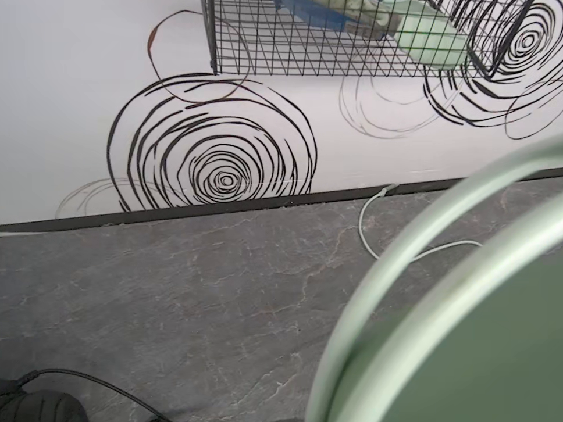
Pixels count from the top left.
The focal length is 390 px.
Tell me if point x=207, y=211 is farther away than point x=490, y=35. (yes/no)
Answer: yes
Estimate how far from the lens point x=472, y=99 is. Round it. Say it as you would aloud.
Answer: twenty-five inches
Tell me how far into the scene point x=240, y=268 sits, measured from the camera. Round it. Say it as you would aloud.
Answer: twenty-two inches
